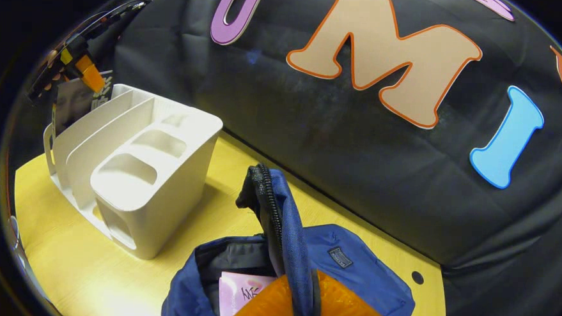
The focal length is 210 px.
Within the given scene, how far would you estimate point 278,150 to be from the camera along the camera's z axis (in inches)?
22.21

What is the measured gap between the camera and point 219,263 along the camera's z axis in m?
0.244

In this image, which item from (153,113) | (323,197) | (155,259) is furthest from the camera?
(323,197)

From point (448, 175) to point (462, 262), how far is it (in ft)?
1.361

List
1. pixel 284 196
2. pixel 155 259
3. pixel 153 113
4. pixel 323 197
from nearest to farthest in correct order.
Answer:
1. pixel 284 196
2. pixel 155 259
3. pixel 153 113
4. pixel 323 197

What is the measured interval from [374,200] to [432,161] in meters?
0.199

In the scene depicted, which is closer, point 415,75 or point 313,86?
point 415,75

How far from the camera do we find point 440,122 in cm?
31.7

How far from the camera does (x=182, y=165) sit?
24.8 cm

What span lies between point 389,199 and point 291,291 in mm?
463

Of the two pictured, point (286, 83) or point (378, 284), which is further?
point (286, 83)

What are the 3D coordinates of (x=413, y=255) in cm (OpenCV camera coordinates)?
(40.7, 33.1, 46.2)

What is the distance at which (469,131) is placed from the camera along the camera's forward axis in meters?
0.290

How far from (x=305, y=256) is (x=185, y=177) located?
0.778 feet

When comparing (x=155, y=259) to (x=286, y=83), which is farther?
(x=286, y=83)

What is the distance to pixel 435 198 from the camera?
0.388m

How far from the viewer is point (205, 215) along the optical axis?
382 millimetres

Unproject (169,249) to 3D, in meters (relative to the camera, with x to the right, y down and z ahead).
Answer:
(-0.199, 0.166, 0.280)

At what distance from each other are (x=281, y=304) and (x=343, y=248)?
32.1 centimetres

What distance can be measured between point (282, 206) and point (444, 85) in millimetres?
401

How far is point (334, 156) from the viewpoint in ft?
1.593

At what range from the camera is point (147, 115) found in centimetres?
37.5

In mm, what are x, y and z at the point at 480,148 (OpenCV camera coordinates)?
(428, -48, 286)
